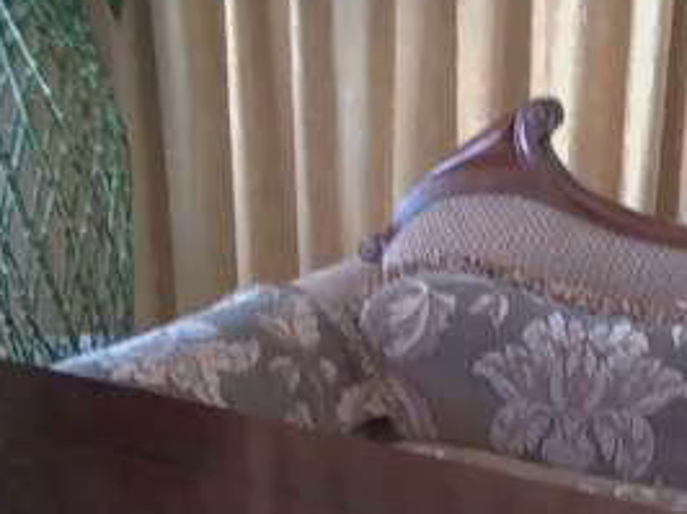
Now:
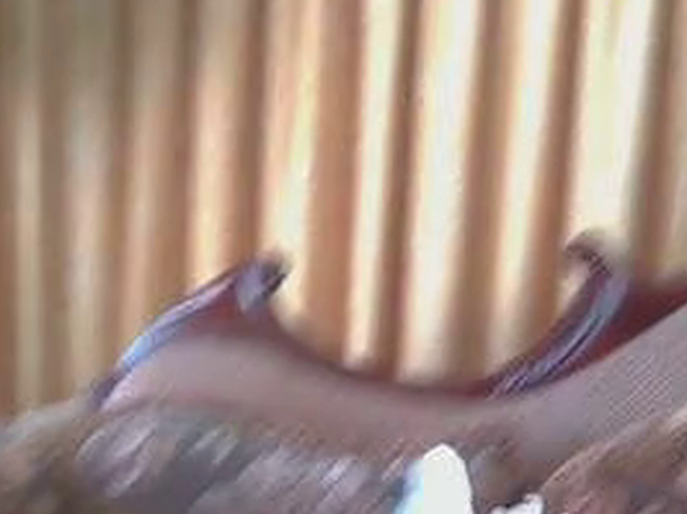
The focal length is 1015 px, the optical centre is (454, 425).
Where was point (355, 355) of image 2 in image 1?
[630, 205]
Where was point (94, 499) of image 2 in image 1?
[377, 361]
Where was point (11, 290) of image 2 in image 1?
[283, 145]
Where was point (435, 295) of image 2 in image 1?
out of view
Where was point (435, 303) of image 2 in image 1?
out of view
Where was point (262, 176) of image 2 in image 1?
[528, 11]
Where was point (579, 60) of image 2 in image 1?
out of view
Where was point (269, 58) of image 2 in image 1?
out of view
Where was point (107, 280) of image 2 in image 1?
[373, 131]
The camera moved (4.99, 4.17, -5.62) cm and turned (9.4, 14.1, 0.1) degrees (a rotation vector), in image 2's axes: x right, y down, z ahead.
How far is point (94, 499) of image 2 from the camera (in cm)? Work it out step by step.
In image 1: (377, 361)
Lens distortion: small
With the camera's turn undone = (377, 361) rotated by (-9.4, -14.1, -0.1) degrees = (114, 530)
Shift in y = 530 - 499 = 31 px
Pixels from centre = 530 - 425 = 105 px
Depth = (focal length * move down - pixels from centre * move ahead) / shift = (1015 * 4.17 - 105 * (-5.62)) / 31 = (4232.55 - (-590.1)) / 31 = 4822.65 / 31 = 155.6 cm
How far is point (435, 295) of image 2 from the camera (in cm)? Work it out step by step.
In image 1: out of view, so can't triangulate
Depth by eye ≈ 223.9 cm
